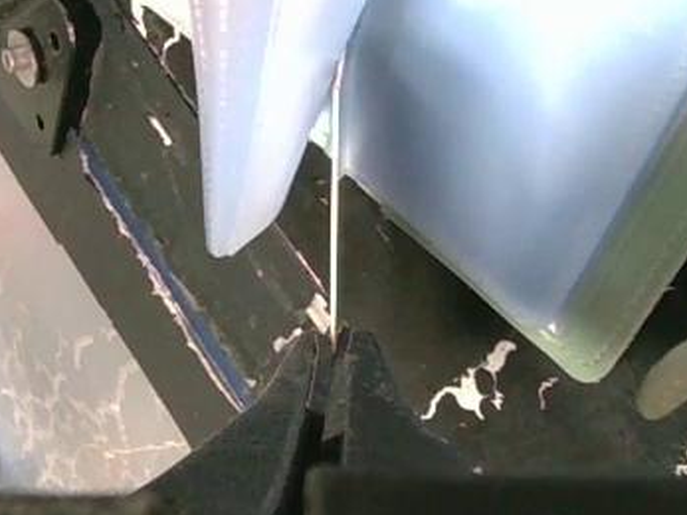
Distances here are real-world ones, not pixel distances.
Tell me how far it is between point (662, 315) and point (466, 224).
4.0 cm

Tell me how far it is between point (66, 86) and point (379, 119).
14.9 cm

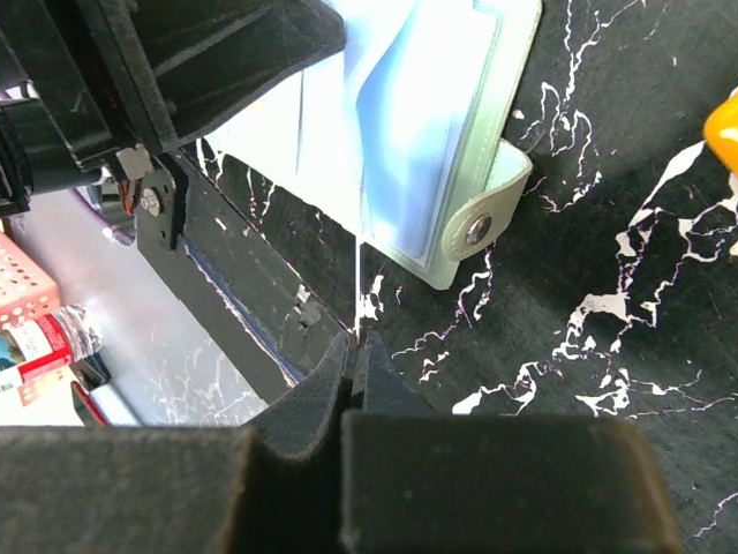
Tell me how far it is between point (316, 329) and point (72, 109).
17.9 cm

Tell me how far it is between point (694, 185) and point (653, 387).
6.5 cm

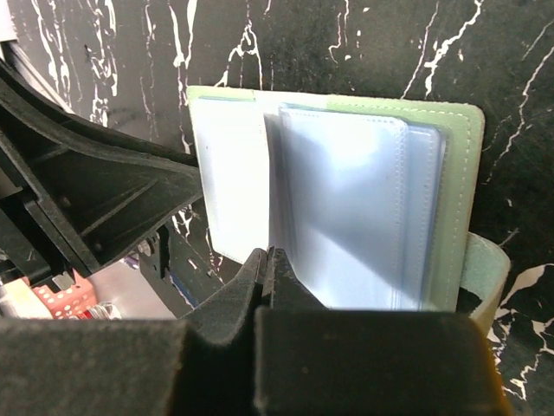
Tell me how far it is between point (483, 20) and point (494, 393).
10.6 cm

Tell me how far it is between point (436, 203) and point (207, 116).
12.4 cm

